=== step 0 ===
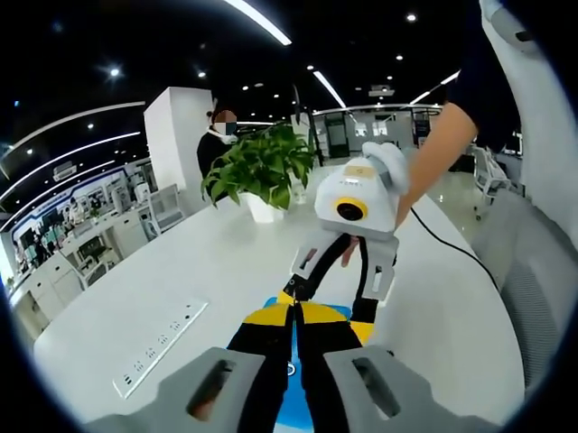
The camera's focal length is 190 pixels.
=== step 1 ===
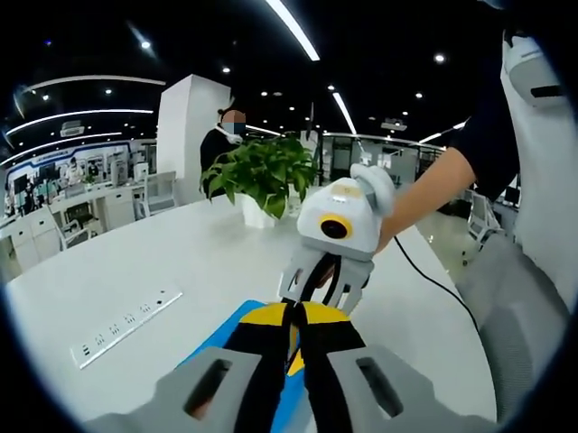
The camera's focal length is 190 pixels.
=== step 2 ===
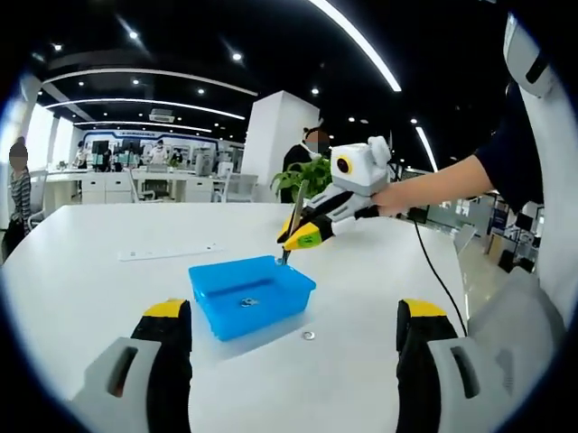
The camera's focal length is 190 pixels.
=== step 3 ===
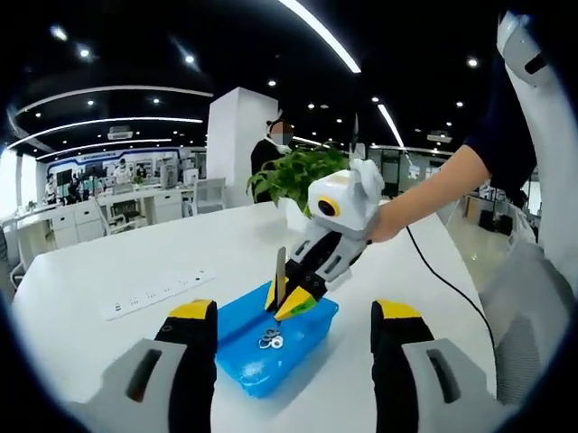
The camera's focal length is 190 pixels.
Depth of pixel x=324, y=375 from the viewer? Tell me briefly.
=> The depth is 16.8 cm.
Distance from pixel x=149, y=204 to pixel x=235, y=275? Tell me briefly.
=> About 258.5 cm.
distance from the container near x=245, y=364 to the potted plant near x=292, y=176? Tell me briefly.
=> Estimated: 56.3 cm.
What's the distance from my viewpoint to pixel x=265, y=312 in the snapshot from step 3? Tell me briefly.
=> 28.0 cm or so.
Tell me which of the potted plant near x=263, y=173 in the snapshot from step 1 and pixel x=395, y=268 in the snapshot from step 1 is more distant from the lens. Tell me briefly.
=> The potted plant near x=263, y=173 in the snapshot from step 1 is more distant.
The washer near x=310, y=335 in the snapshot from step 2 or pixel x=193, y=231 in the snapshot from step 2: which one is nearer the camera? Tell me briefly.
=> The washer near x=310, y=335 in the snapshot from step 2, I think.
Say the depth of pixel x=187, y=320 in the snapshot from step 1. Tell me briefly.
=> Close to 24.7 cm.
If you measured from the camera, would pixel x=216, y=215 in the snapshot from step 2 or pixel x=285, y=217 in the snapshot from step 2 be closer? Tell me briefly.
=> Pixel x=216, y=215 in the snapshot from step 2 is the nearer one.
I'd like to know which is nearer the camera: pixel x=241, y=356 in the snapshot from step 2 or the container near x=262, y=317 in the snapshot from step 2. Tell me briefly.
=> pixel x=241, y=356 in the snapshot from step 2
